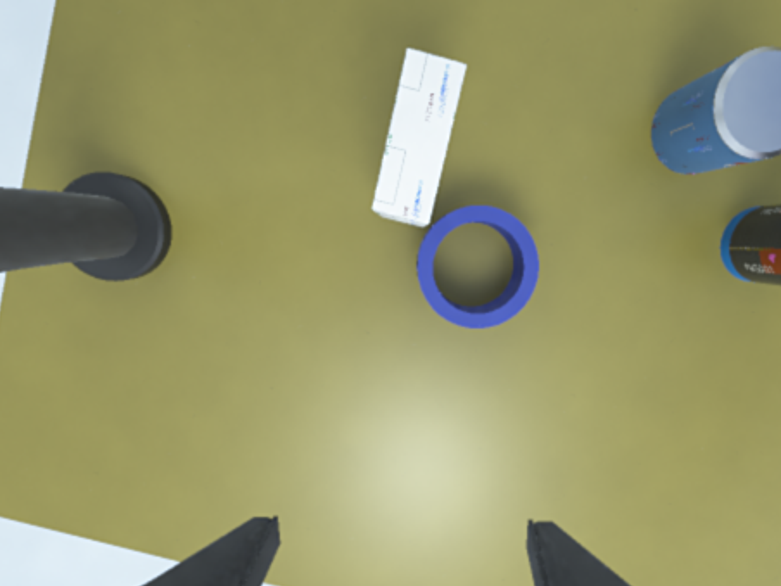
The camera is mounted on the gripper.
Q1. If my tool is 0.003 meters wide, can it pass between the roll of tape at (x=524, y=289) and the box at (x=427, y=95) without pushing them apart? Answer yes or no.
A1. yes

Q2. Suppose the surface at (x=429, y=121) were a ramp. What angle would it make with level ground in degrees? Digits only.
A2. 0

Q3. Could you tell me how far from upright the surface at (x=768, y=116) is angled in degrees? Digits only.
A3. 90

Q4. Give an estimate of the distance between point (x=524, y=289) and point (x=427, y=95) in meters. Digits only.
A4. 0.180

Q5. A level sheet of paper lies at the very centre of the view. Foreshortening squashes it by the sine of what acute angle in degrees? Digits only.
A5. 84

